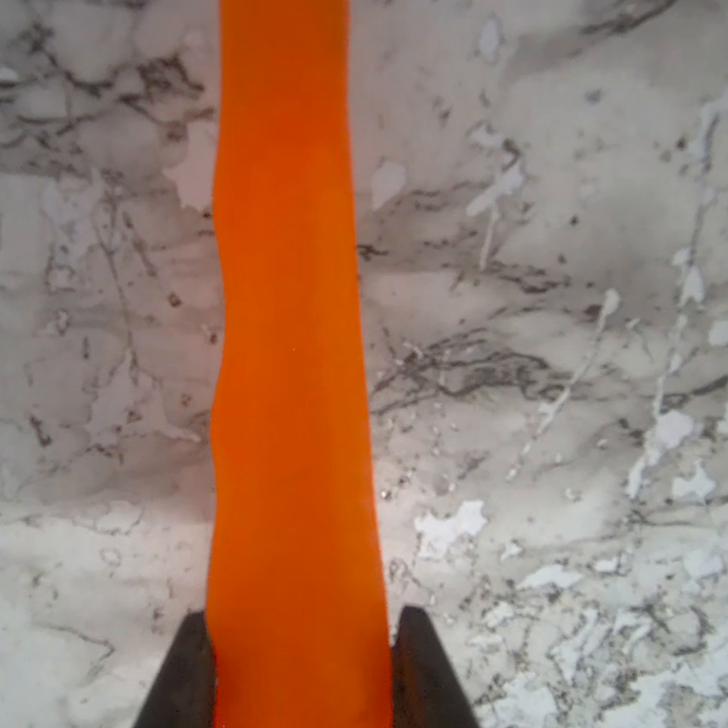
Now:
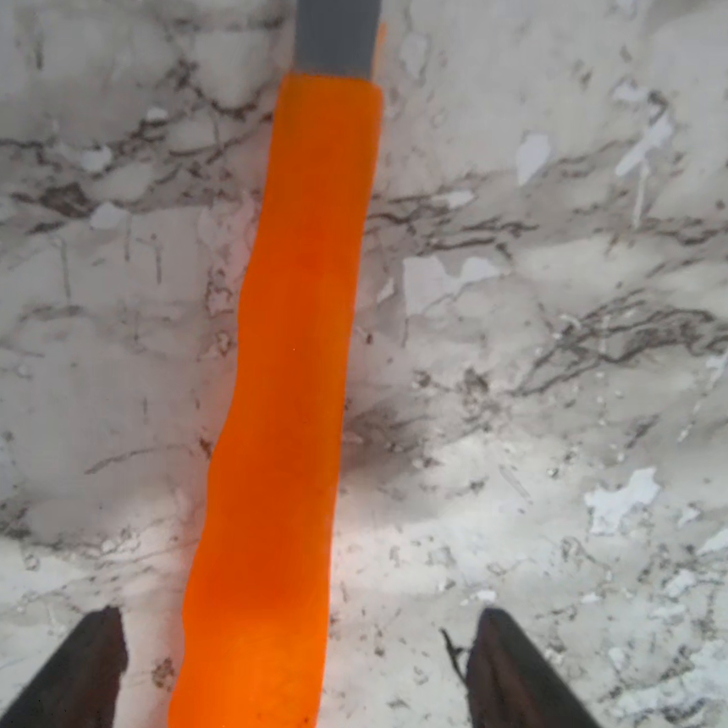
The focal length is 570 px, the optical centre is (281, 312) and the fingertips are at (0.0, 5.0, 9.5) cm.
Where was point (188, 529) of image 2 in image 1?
[12, 506]
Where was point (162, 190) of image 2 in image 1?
[6, 154]
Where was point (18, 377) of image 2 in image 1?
out of view
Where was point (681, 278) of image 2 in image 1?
[521, 324]
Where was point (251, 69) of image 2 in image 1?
[110, 47]
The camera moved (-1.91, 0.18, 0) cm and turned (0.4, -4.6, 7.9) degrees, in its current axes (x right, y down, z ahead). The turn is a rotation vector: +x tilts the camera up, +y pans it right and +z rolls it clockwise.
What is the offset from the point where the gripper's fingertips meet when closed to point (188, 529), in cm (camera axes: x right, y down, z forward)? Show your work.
Same point in image 1: (12, 506)
Lens distortion: small
Without the rotation = (12, 506) rotated by (-0.4, 4.6, -7.9) degrees = (93, 535)
Parallax in x = 93 - 188 = -95 px
Pixels from centre = 93 - 281 = -188 px
Depth = (focal length * move right - pixels from centre * move ahead) / parallax = (570 * (-1.91) - (-188) * 0) / (-95) = (-1088.7 - 0) / (-95) = -1088.7 / (-95) = 11.5 cm
Right of the camera ~ -1.9 cm
Down from the camera ~ 4.1 cm
From the fingertips = (right, down, depth) - fingertips = (-1.9, 4.1, 11.5) - (0.0, 5.0, 9.5) = (-1.9, -0.9, 2.0) cm
If I closed now, would that point be between the fingertips? no
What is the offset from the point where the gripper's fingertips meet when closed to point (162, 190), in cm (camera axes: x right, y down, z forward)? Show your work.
Same point in image 1: (6, 154)
Lens distortion: small
Without the rotation = (6, 154) rotated by (-0.4, 4.6, -7.9) degrees = (43, 199)
Parallax in x = 43 - 162 = -119 px
Pixels from centre = 43 - 281 = -238 px
Depth = (focal length * move right - pixels from centre * move ahead) / parallax = (570 * (-1.91) - (-238) * 0) / (-119) = (-1088.7 - 0) / (-119) = -1088.7 / (-119) = 9.1 cm
Right of the camera ~ -1.9 cm
Down from the camera ~ -1.8 cm
From the fingertips = (right, down, depth) - fingertips = (-1.9, -1.8, 9.1) - (0.0, 5.0, 9.5) = (-1.9, -6.8, -0.4) cm
If I closed now, would that point be between the fingertips? no
